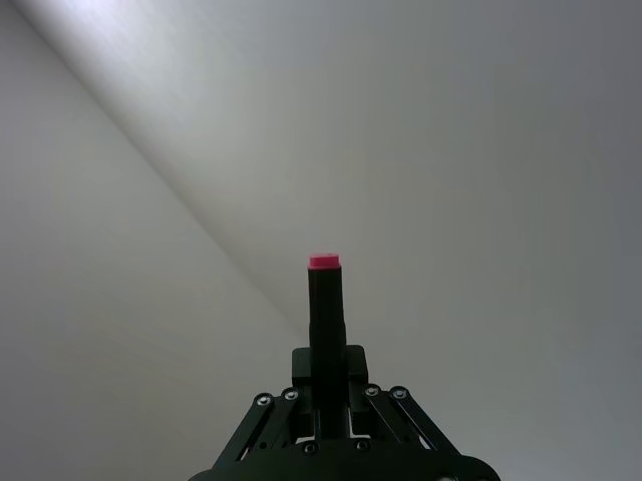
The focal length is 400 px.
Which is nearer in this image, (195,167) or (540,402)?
(540,402)

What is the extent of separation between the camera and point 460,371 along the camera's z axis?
43.4cm

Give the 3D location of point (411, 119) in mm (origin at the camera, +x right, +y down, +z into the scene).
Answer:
(64, -83, 269)

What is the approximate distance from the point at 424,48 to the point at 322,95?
0.11 meters

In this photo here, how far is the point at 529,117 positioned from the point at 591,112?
0.03 m

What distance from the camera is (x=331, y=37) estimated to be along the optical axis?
0.908 ft

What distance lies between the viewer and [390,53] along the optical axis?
0.815 ft

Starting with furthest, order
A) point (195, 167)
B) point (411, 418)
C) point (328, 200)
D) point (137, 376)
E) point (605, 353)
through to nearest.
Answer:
1. point (137, 376)
2. point (195, 167)
3. point (328, 200)
4. point (605, 353)
5. point (411, 418)

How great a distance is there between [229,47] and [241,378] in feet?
2.38

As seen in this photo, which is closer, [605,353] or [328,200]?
[605,353]

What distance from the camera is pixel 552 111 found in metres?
0.20

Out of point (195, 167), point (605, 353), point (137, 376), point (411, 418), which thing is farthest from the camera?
point (137, 376)

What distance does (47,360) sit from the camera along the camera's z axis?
752 mm

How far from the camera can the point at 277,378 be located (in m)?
0.93

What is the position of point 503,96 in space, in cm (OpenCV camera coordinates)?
(10.0, -7.8, 21.2)

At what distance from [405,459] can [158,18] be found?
514mm

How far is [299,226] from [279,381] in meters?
0.54

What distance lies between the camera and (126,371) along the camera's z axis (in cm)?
80.7

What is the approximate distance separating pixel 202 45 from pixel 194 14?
32 millimetres

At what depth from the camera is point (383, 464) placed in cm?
10.0

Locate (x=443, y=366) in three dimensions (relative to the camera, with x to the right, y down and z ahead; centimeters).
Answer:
(14.7, 14.6, 45.9)

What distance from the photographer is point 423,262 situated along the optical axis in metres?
0.36

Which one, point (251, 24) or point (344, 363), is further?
point (251, 24)
